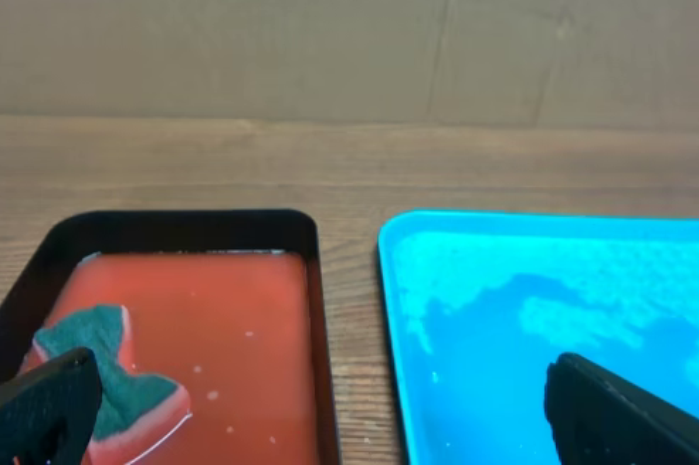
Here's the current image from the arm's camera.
Which way is the tray at <642, 294>, left or right of the gripper jaws? Use a full sentence. In the photo, the tray at <642, 294> is found to the right of the gripper.
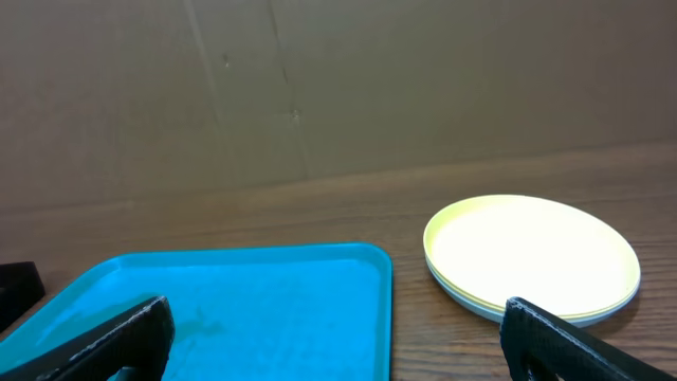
Which way is the tray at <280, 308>, left or right of the gripper jaws? Use a full sentence. In the photo, the tray is found to the left of the gripper.
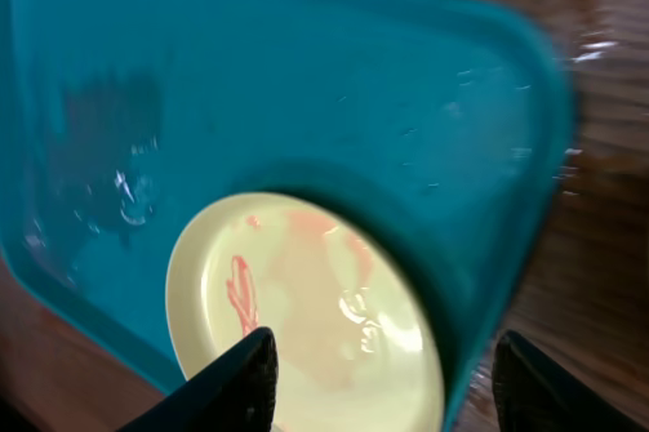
Which way is the pale plate at <276, 268>, left or right of the gripper jaws? Use a full sentence. In the photo, the pale plate at <276, 268> is found to the left of the gripper.
